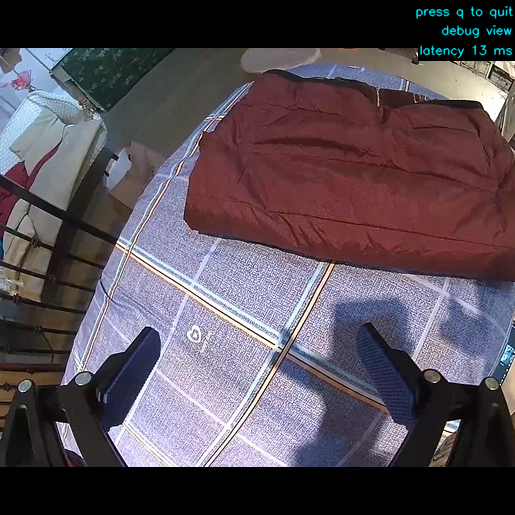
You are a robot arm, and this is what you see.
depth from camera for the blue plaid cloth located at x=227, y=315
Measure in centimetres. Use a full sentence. The picture puts the blue plaid cloth located at x=227, y=315 at a depth of 32.6 cm.
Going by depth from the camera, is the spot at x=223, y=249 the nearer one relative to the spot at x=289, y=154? No
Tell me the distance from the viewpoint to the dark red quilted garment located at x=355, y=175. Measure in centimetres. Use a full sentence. From the lens, the dark red quilted garment located at x=355, y=175 is about 25.4 cm away.
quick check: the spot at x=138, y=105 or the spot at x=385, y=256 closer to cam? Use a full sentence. From the camera's viewpoint, the closer of the spot at x=138, y=105 and the spot at x=385, y=256 is the spot at x=385, y=256.
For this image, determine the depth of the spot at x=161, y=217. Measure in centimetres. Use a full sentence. Seen from the camera, the spot at x=161, y=217 lies at a depth of 40.5 cm.
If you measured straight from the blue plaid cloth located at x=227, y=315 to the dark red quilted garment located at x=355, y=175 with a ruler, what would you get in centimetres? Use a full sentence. The vector from the blue plaid cloth located at x=227, y=315 to the dark red quilted garment located at x=355, y=175 has a length of 24.1 cm.
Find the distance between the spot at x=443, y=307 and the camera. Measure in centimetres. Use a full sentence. The camera sees the spot at x=443, y=307 at a depth of 22.8 cm.
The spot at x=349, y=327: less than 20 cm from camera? No
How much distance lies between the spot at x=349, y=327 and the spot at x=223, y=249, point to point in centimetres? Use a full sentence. The distance separating the spot at x=349, y=327 and the spot at x=223, y=249 is roughly 20.3 cm.
